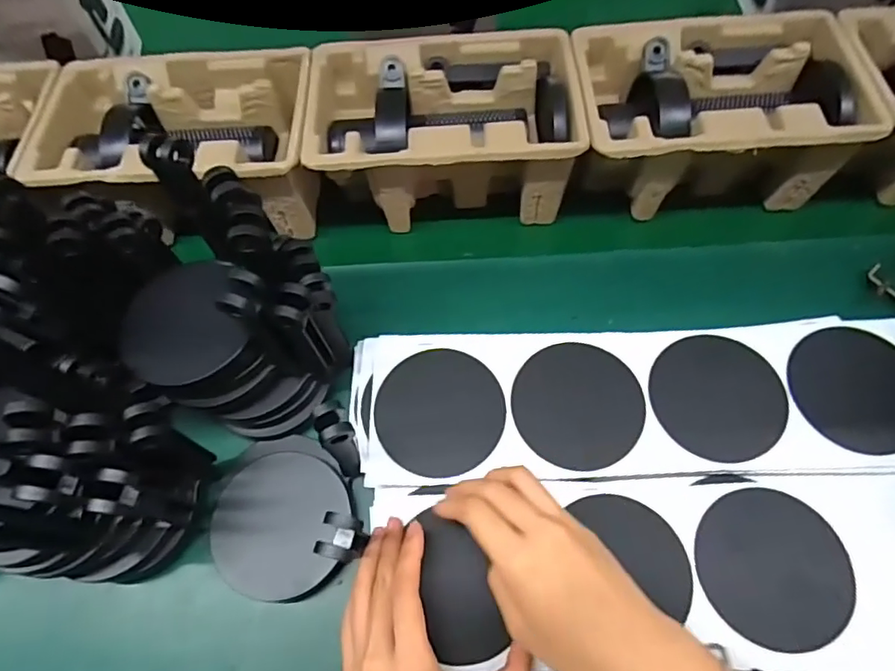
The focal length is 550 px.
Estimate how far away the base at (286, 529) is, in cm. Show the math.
Endpoints: (290, 435), (290, 601)
Physical size ≈ 12.1 cm
Size in the image = 601 − 435 = 166 px
Depth = focal length × physical size ÷ size in the image = 550 × 12.1 ÷ 166 = 40.1 cm
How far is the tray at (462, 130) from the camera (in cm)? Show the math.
Endpoints: (302, 136), (589, 136)
Physical size ≈ 26.0 cm
Size in the image = 589 − 302 = 287 px
Depth = focal length × physical size ÷ size in the image = 550 × 26.0 ÷ 287 = 49.8 cm
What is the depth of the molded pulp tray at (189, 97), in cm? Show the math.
Endpoints: (11, 174), (319, 175)
Physical size ≈ 28.2 cm
Size in the image = √((319 − 11)² + (175 − 174)²) = 308 px
Depth = focal length × physical size ÷ size in the image = 550 × 28.2 ÷ 308 = 50.4 cm
